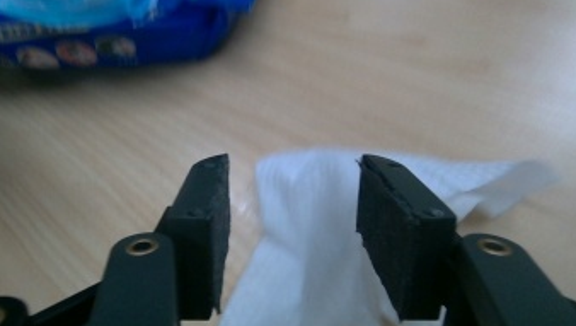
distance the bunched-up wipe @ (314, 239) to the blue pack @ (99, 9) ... 17.5 cm.
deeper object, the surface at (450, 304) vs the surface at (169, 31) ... The surface at (169, 31).
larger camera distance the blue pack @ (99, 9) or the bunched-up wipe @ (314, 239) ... The blue pack.
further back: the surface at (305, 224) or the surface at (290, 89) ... The surface at (290, 89).
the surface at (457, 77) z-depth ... 19.7 cm.
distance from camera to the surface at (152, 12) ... 20.7 cm.
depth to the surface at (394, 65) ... 20.6 cm.
